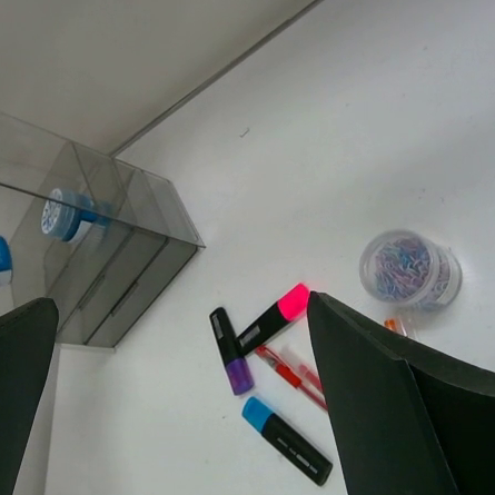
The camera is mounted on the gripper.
Operator: Left or right: which way must the jaws travel to line up with the purple-capped marker at [235, 364]? Tell me briefly.
Robot: right
Operator: hmm, the pink-capped marker at [289, 308]... left of my hand or right? Tell me briefly.
Robot: Right, that's it.
Operator: After a 23cm push forward along its pointing axis, is the end effector still shy of the purple-capped marker at [235, 364]? Reply YES or NO.
Robot: NO.
